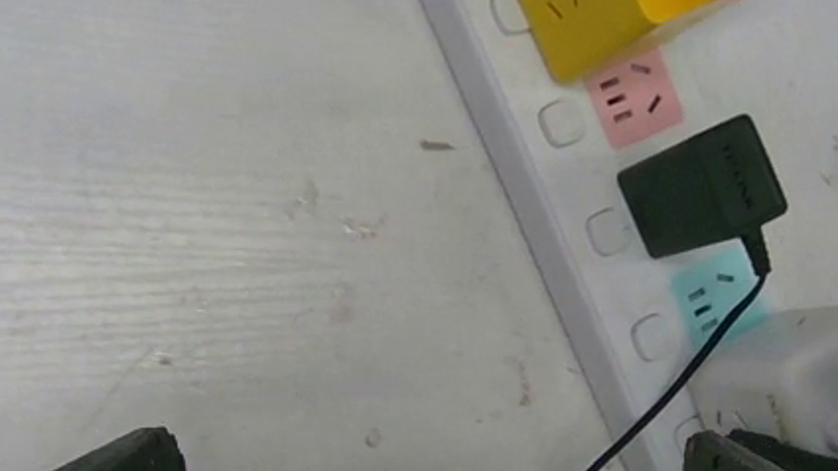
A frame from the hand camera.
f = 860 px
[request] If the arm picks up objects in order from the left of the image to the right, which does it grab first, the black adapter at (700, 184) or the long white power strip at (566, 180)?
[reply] the long white power strip
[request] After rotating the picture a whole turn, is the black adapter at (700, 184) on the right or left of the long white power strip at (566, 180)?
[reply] right
